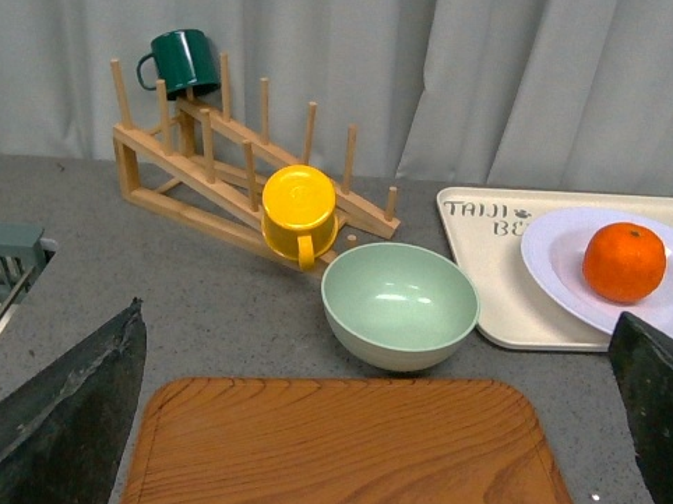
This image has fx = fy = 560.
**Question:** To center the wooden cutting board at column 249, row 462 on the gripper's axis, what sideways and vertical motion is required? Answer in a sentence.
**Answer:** Depth aside, aligning with the wooden cutting board needs a move of 61 mm to the left and 272 mm down.

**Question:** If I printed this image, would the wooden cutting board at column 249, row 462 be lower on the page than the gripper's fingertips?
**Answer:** Yes.

